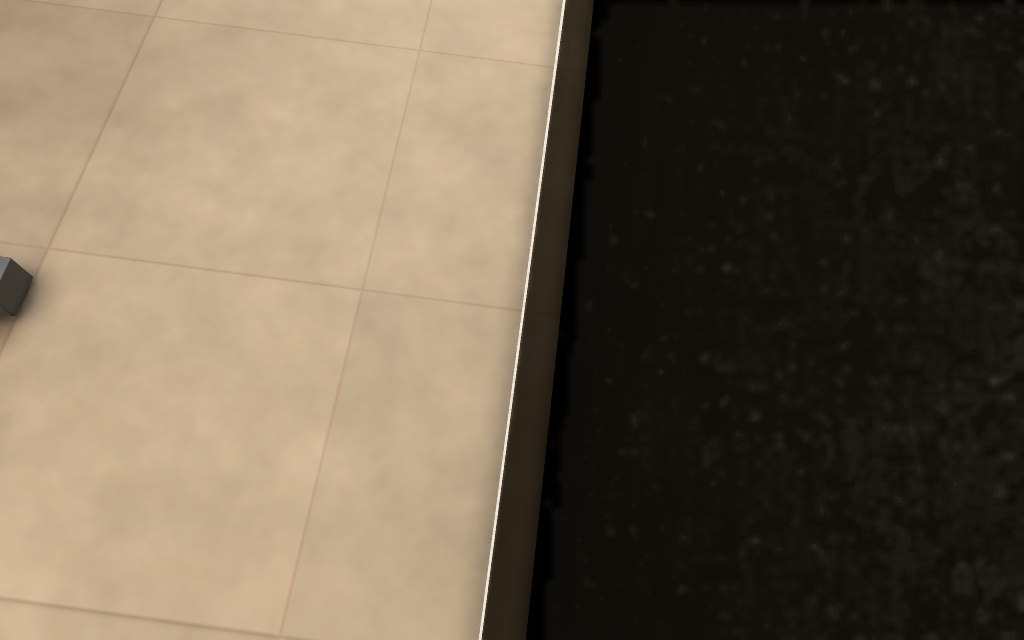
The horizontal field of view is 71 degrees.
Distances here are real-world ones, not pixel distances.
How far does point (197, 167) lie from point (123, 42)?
327 millimetres

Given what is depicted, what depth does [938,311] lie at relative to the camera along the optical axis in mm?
104

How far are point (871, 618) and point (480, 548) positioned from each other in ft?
2.94

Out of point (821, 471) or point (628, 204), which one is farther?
point (628, 204)

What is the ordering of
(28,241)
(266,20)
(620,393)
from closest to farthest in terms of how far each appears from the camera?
(620,393), (28,241), (266,20)

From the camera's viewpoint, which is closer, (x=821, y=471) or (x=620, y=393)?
(x=821, y=471)

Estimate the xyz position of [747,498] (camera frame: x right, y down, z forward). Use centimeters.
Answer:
(5.7, 4.3, 17.3)

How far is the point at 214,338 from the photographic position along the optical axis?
107.1 cm

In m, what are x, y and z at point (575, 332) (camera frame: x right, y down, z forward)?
(0.068, 0.013, 0.768)

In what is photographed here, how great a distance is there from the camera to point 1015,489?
0.08 m

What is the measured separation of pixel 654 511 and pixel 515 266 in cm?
88.8

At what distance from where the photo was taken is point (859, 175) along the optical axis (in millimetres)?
135

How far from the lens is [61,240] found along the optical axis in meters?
1.13

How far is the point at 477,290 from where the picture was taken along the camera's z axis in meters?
1.12

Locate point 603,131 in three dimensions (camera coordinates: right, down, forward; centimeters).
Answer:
(9.6, -19.7, 74.7)

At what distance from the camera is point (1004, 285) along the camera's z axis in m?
0.09

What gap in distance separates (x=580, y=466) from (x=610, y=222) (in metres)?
0.19

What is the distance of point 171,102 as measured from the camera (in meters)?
1.25

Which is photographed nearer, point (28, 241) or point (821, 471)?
point (821, 471)

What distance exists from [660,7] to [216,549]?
860 millimetres

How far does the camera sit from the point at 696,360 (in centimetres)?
23.9

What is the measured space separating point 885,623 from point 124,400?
110.6 centimetres

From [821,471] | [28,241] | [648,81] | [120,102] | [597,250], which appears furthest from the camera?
[120,102]
